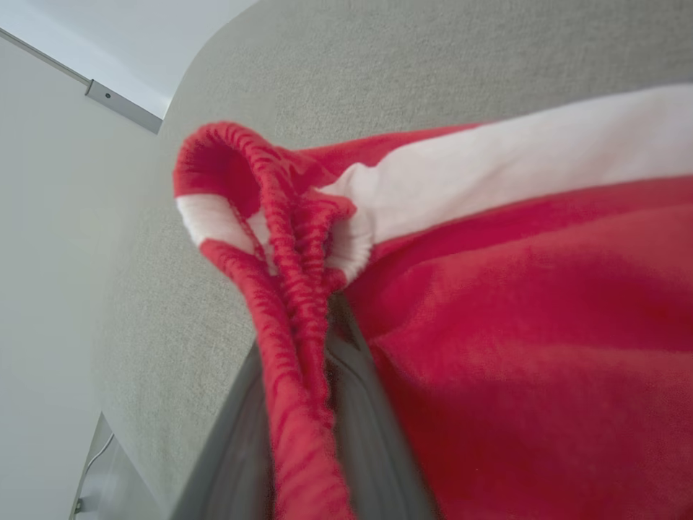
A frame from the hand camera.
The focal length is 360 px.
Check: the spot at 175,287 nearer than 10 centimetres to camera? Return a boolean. False
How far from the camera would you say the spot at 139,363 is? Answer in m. 0.305 metres
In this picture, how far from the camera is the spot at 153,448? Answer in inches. 10.0 inches
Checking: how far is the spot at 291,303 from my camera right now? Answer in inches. 3.3 inches
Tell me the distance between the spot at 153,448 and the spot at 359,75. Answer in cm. 29.7 centimetres
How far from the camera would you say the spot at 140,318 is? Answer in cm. 33.0 centimetres
